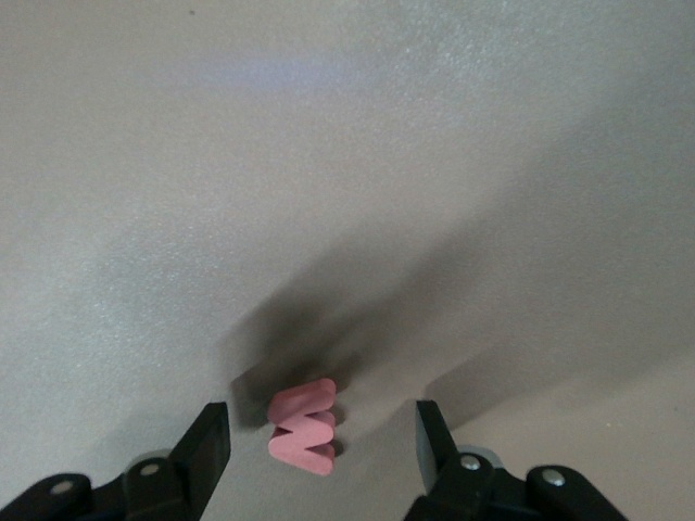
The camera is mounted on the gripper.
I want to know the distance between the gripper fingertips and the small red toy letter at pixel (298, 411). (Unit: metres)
0.017 m
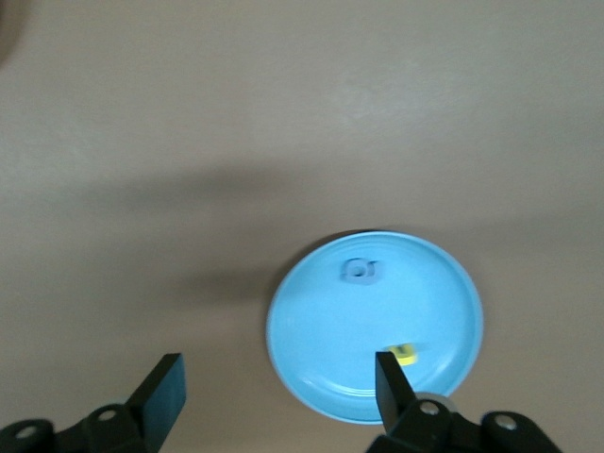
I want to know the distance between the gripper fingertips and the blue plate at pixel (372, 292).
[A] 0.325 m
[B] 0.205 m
B
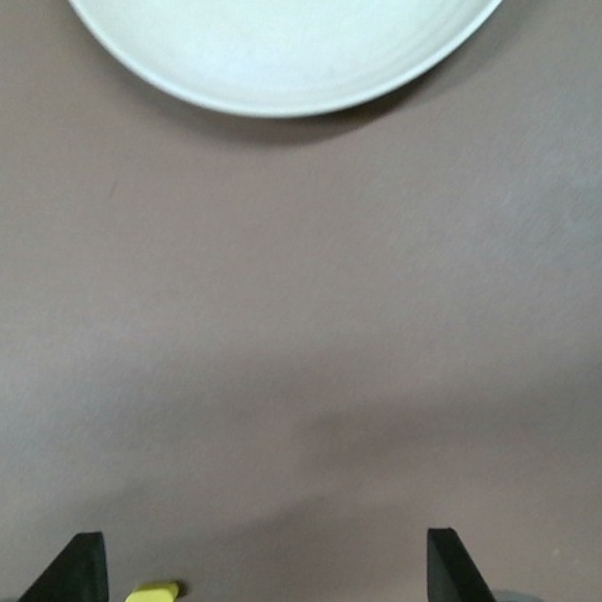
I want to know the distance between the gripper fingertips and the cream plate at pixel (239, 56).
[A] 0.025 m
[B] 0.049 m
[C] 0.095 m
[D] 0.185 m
D
